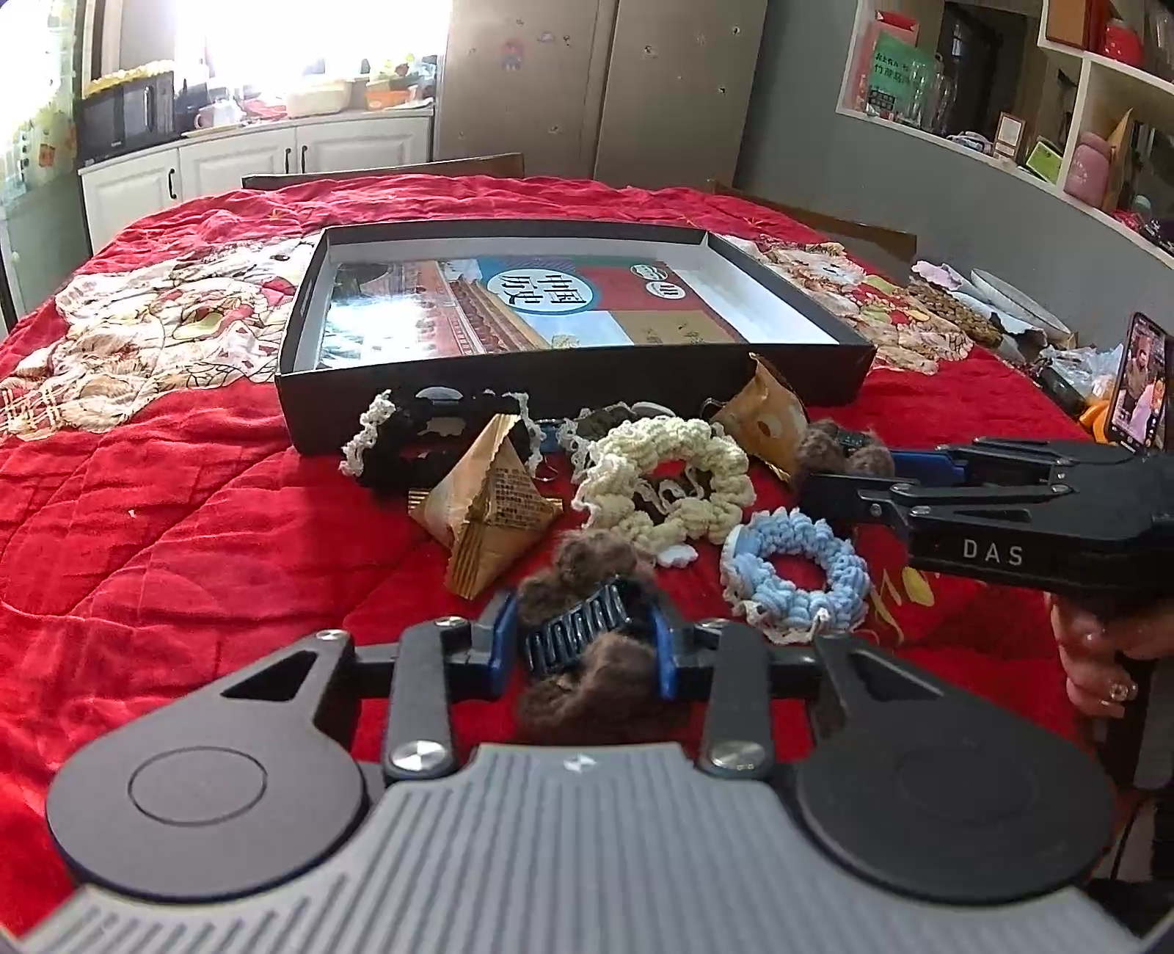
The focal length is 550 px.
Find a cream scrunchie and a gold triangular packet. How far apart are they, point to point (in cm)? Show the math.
Cream scrunchie: pixel (660, 488), depth ≈ 21.0 cm
Gold triangular packet: pixel (488, 506), depth ≈ 17.1 cm
Gap across the image ≈ 6.0 cm
Depth gap = 21.0 − 17.1 = 3.9 cm
Distance = √(gap across the image² + depth gap²) = √(6.0² + 3.9²) = 7.2 cm
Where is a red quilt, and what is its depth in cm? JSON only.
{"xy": [183, 514], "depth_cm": 18.2}
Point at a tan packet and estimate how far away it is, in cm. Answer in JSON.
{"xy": [763, 422], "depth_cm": 24.5}
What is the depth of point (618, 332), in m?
0.328
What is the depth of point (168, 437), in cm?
21.4
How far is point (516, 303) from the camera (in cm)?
34.3
